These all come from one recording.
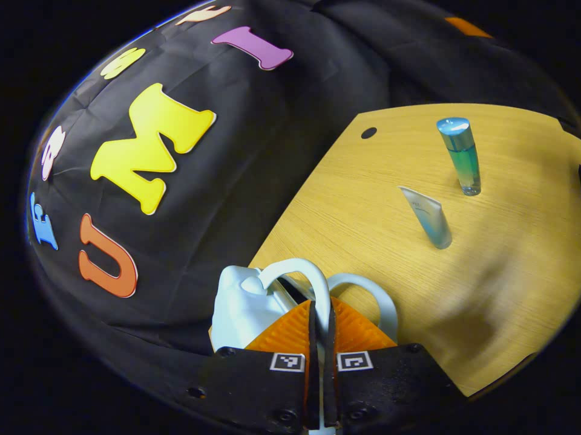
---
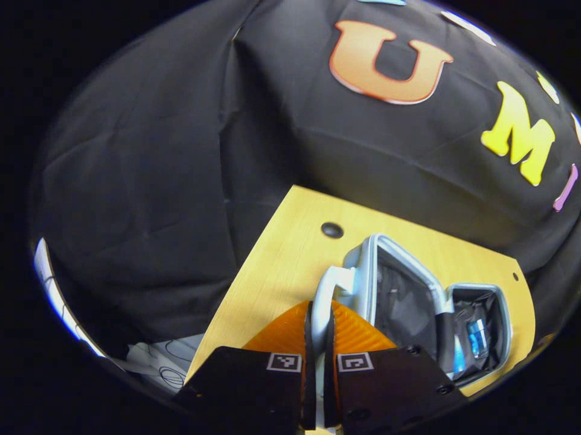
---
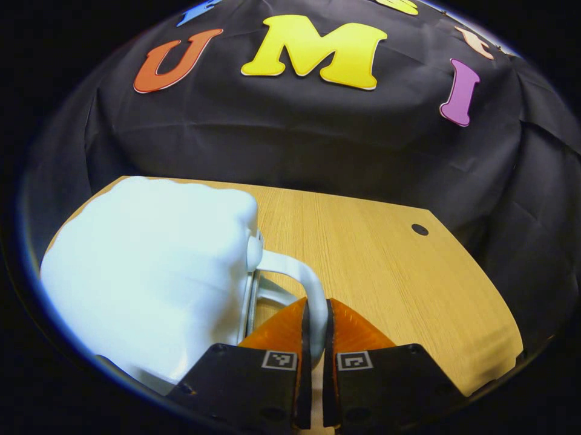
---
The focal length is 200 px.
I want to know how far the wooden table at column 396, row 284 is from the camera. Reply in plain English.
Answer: 26.5 centimeters.
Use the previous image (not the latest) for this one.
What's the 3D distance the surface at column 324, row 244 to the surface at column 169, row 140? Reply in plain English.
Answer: About 47.3 centimeters apart.
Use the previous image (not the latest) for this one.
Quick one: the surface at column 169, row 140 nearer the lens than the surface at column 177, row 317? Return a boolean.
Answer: true
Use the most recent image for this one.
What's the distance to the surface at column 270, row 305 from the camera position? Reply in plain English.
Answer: It's roughly 21.1 centimeters from the lens.
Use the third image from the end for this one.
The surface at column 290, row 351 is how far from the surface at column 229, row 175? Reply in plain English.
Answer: Around 44.6 centimeters, point to point.
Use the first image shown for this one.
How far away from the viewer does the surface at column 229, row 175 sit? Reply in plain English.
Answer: The surface at column 229, row 175 sits about 44.9 centimeters away.
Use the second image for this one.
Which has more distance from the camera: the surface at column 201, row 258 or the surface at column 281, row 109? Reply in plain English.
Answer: It would be the surface at column 201, row 258.
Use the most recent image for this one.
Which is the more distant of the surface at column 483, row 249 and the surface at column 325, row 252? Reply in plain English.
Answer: The surface at column 483, row 249 lies farther out.
